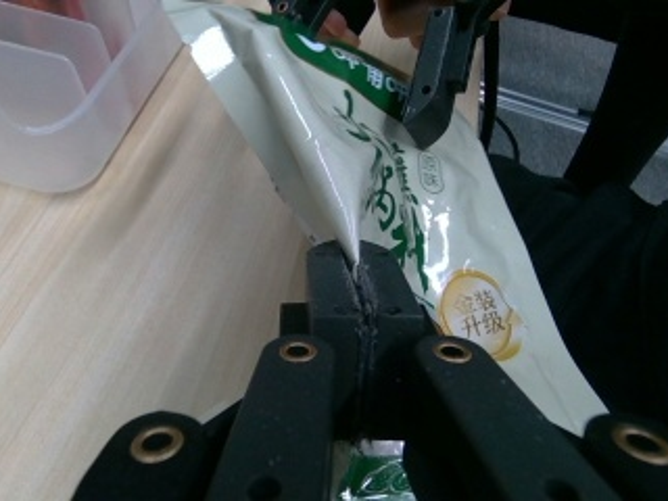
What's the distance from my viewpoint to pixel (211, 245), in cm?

That's 21.7 cm.

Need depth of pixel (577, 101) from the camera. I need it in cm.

140.3 cm from the camera.

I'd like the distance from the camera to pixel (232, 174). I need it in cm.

Looks like 24.2 cm.

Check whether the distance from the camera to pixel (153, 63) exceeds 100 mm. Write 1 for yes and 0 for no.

1

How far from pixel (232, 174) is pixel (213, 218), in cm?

They're about 3.0 cm apart.

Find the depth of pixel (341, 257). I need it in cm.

Close to 9.8 cm.

